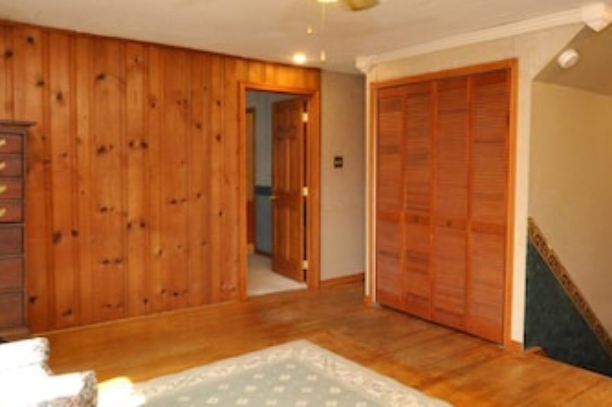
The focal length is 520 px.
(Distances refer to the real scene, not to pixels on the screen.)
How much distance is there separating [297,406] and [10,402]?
141cm

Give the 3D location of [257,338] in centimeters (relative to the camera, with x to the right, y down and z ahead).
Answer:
(-36, 107, 425)

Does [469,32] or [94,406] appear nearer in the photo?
[94,406]

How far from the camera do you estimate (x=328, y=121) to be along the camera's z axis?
228 inches

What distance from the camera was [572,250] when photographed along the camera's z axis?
13.1ft

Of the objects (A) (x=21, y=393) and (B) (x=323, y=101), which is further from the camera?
(B) (x=323, y=101)

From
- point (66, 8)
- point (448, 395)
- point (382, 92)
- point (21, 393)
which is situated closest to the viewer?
point (21, 393)

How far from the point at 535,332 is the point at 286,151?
344 centimetres

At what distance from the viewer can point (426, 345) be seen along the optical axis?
3.95 metres

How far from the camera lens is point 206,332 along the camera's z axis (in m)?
4.41

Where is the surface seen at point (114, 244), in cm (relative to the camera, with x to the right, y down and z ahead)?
(-161, 35, 476)

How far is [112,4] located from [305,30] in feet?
4.42

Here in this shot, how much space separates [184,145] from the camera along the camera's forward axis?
4.98 m

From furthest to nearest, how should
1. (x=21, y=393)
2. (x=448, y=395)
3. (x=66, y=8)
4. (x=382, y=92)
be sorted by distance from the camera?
(x=382, y=92)
(x=66, y=8)
(x=448, y=395)
(x=21, y=393)

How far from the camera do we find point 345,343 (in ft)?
13.3

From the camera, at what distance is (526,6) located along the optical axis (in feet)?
10.5

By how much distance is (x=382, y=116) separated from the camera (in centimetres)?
490

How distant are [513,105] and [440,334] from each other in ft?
6.38

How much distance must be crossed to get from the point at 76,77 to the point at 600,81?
4290 millimetres

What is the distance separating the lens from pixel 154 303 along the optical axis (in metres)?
4.96

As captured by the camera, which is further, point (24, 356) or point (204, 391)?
point (204, 391)

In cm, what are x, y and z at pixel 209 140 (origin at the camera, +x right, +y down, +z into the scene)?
(-87, -61, 509)

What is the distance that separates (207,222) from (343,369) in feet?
7.29
